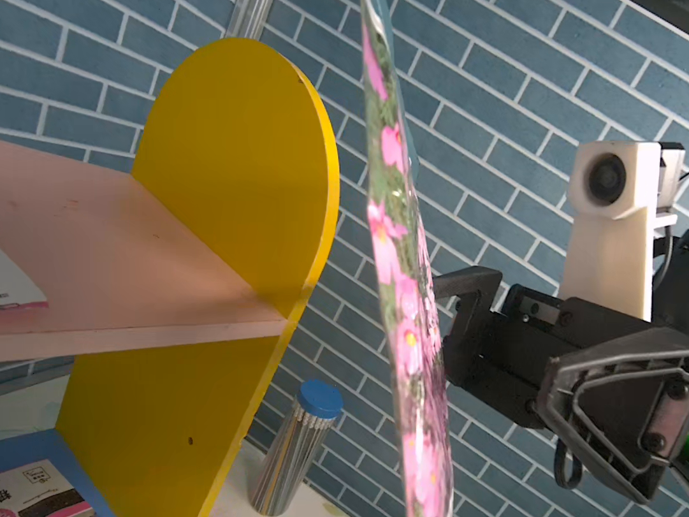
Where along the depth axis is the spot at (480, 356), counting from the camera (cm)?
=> 23.4
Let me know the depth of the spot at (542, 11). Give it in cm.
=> 58.5
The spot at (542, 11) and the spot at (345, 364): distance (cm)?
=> 57.5
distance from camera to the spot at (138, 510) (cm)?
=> 39.5
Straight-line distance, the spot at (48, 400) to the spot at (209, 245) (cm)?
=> 51.0
